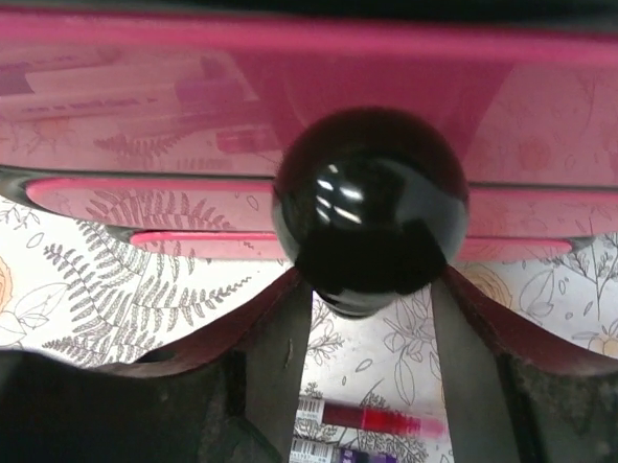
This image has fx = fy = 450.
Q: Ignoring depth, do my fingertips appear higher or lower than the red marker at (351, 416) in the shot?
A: Higher.
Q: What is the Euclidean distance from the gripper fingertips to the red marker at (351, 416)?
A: 8.7cm.
